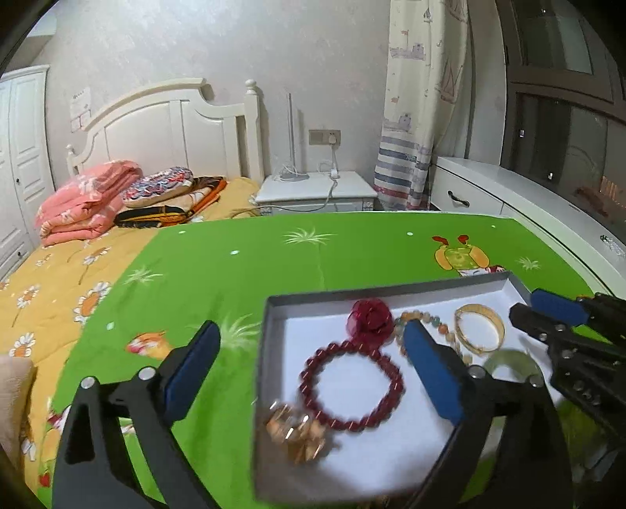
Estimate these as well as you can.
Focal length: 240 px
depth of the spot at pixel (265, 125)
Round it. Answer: 46 inches
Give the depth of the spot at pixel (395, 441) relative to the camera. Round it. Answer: 5 inches
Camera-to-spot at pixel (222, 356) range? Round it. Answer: 8 inches
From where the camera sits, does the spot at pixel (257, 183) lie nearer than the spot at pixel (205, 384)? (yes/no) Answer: no
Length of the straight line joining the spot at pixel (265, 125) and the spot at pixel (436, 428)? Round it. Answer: 54 inches
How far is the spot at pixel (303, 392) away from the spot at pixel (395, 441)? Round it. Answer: 3 inches
